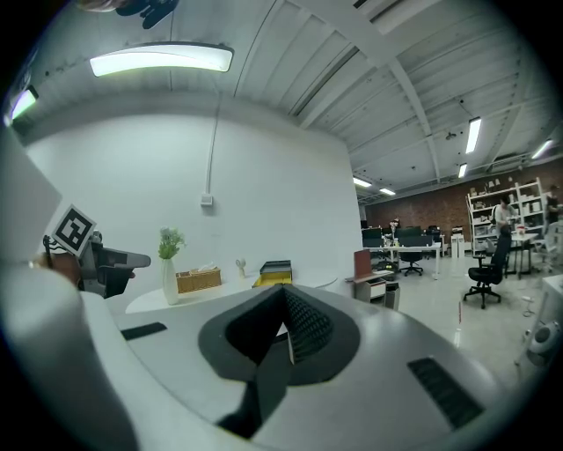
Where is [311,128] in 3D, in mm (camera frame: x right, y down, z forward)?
(422, -1377, 1690)

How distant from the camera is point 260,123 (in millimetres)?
1294

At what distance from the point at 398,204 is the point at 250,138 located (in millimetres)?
5651

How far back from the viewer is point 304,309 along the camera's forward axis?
0.074 m

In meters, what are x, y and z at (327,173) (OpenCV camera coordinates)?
(0.597, -0.647, 1.673)

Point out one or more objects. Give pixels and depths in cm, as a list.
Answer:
- box (274, 271): 83.8 cm

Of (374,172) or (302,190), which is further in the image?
(374,172)

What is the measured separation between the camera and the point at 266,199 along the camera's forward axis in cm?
121.0

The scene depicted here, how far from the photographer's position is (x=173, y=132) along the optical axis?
2.824ft

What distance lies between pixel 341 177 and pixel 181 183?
1949 mm

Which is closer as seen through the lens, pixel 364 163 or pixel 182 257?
pixel 182 257

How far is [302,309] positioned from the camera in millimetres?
76

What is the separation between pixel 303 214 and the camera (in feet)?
4.554

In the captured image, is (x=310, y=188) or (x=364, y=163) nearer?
(x=310, y=188)

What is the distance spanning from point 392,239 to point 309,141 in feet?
11.871

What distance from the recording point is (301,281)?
0.771 meters

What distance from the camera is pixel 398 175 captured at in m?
3.289

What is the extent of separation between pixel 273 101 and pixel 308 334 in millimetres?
2034
